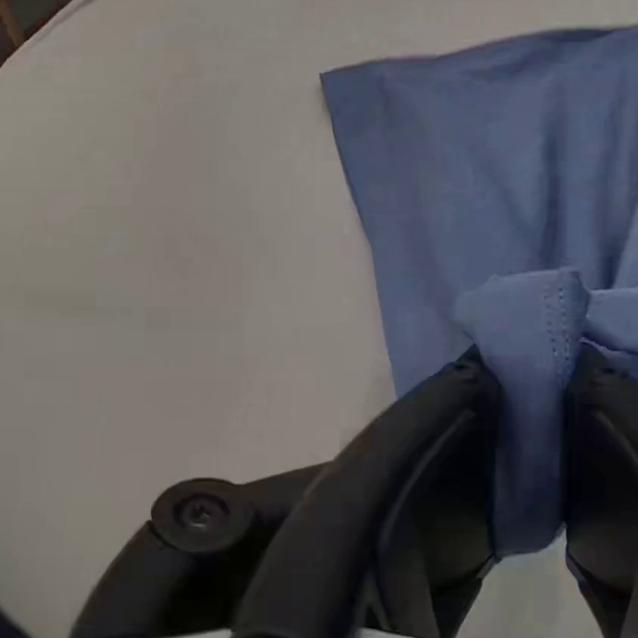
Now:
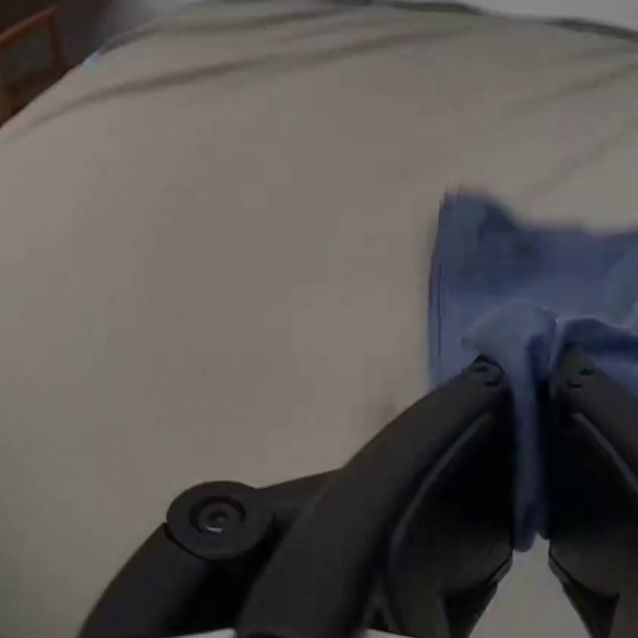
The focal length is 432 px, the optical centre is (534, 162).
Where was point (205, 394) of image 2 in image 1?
[253, 73]
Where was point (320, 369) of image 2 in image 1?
[340, 44]
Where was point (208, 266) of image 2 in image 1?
[249, 22]
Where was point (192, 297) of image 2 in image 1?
[239, 37]
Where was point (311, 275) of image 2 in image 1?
[329, 9]
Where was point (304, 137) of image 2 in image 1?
out of view
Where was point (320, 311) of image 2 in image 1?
[338, 22]
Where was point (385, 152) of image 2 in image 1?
out of view
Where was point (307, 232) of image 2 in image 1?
out of view
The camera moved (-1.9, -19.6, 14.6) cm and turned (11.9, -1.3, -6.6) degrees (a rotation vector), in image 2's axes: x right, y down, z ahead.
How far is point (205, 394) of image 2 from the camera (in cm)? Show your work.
Same point in image 1: (253, 73)
Lens distortion: too large to triangulate
Depth ≈ 20.9 cm
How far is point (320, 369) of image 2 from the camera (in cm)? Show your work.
Same point in image 1: (340, 44)
Lens distortion: too large to triangulate
Depth ≈ 25.4 cm
